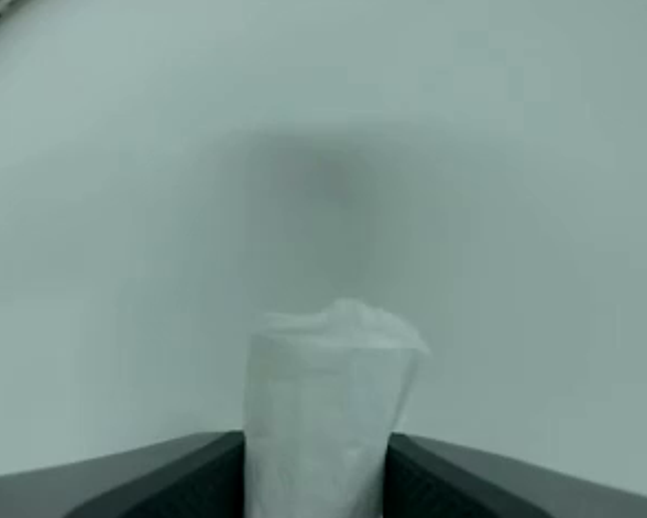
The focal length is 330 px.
[request] For this image, determine the depth of the point at (x=599, y=177). Answer in meters. Use a full sentence.
[reply] The z-distance from the camera to the point at (x=599, y=177) is 0.198 m.
[request] the depth at the point at (x=516, y=276), in meters? Use a full sentence.
[reply] Measured from the camera, the point at (x=516, y=276) is 0.192 m away.
[request] From the camera's point of view, is the point at (x=513, y=281) or the point at (x=432, y=34) farther away? Use a full sentence.
[reply] Given the point at (x=432, y=34) and the point at (x=513, y=281), the farther one from the lens is the point at (x=432, y=34).
[request] Check if the point at (x=49, y=91) is closer to camera than the point at (x=58, y=461).
[reply] No.
[request] the depth at the point at (x=502, y=349), in meters? Use a full sentence.
[reply] The point at (x=502, y=349) has a depth from the camera of 0.181 m.
[request] What's the distance between the point at (x=516, y=276) and the point at (x=513, y=281), in meters? Use a full sentence.
[reply] The straight-line distance between the point at (x=516, y=276) and the point at (x=513, y=281) is 0.003 m.
